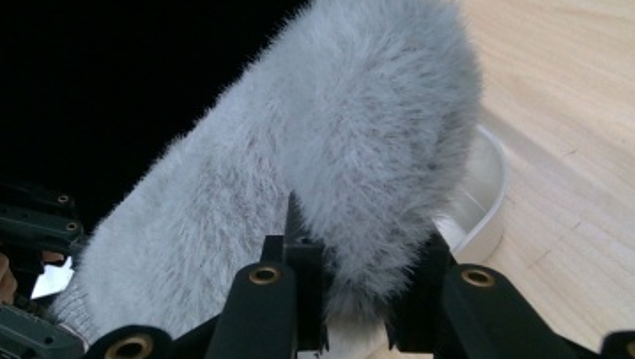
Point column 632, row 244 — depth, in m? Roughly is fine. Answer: 0.23 m.
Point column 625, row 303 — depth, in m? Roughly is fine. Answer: 0.22 m.
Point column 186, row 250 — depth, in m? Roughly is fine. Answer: 0.13 m.
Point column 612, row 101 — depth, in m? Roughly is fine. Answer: 0.27 m.
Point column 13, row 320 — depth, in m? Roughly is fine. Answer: 0.16 m.
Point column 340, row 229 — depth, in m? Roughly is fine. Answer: 0.08 m.
